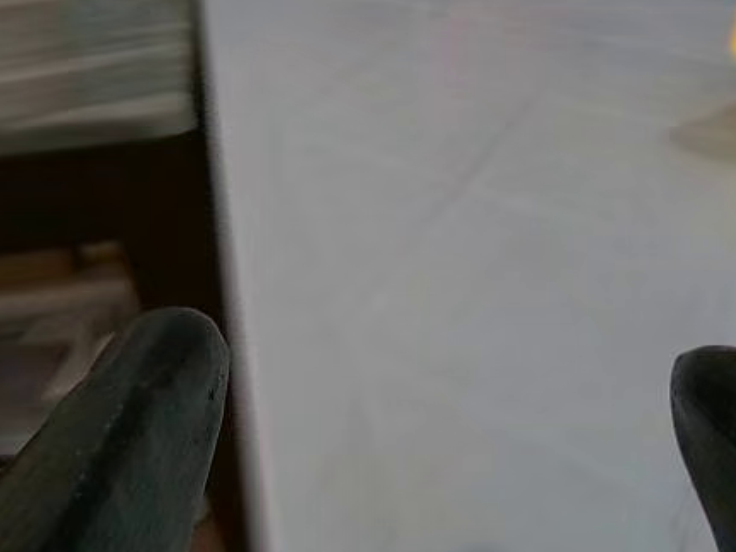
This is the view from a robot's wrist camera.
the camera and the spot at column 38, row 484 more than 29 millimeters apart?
yes
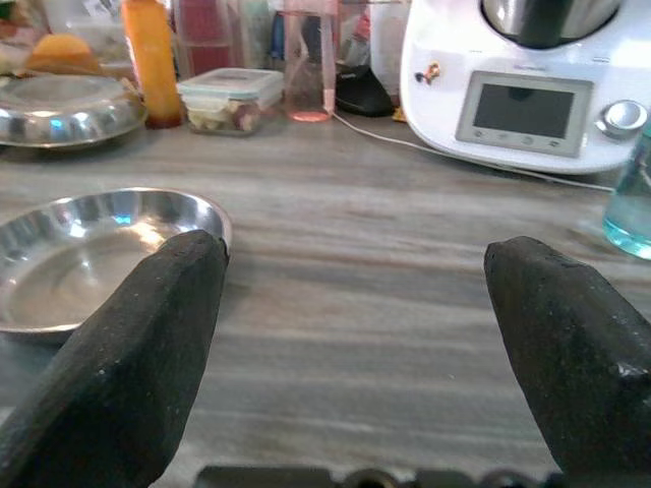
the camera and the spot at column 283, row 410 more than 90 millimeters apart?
yes
